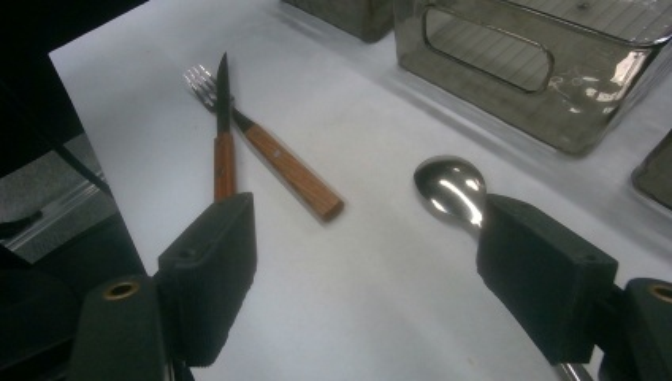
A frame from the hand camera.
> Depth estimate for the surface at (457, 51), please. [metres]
0.265 m
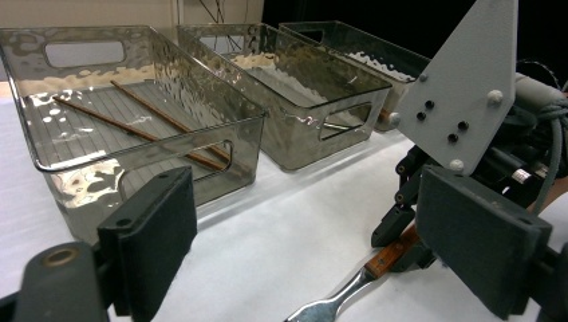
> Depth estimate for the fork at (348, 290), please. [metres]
0.203 m
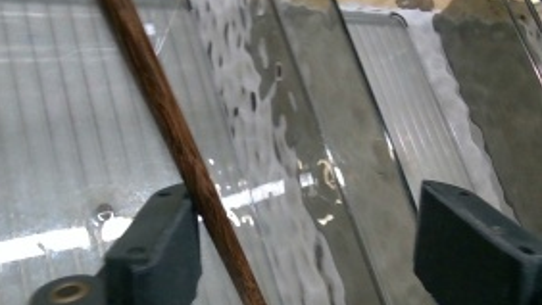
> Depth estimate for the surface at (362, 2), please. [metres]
0.325 m
